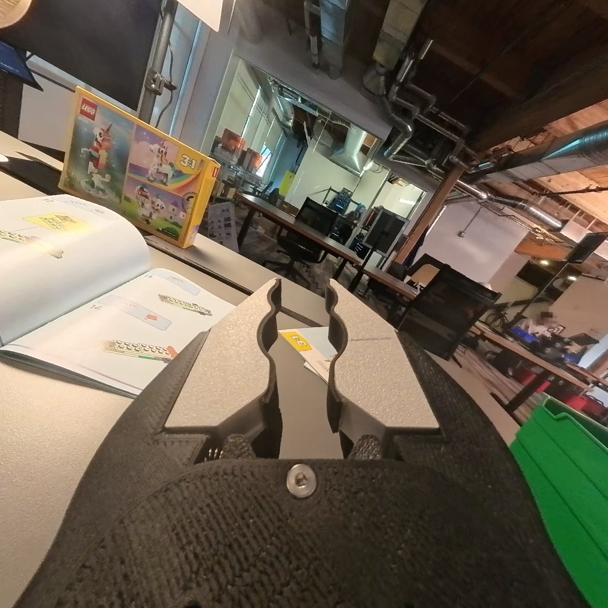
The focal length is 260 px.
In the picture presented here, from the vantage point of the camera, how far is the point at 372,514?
0.150 ft

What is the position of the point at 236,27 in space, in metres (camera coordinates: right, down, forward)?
(-1.039, -4.265, 3.937)

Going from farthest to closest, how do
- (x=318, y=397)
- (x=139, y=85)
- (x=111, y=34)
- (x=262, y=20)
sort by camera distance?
1. (x=262, y=20)
2. (x=139, y=85)
3. (x=111, y=34)
4. (x=318, y=397)

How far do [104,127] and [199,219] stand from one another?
16.2 cm

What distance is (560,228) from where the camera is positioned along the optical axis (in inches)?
186.15

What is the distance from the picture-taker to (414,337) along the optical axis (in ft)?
6.539

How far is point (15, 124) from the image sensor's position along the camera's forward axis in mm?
1263

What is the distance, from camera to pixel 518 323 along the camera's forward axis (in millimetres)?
3518

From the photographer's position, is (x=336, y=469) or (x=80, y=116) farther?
(x=80, y=116)

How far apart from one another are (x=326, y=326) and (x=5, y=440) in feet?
1.142

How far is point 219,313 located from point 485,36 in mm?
4466

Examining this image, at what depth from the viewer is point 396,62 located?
10.113 feet

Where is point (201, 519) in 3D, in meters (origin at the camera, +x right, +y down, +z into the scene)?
(-0.018, 0.038, 0.045)

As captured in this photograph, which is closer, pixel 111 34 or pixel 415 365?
pixel 415 365

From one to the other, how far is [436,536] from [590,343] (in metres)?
5.980

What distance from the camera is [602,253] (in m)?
4.819

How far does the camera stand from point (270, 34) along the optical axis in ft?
13.085

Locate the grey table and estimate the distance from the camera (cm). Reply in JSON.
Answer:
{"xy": [49, 427], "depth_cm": 12.7}
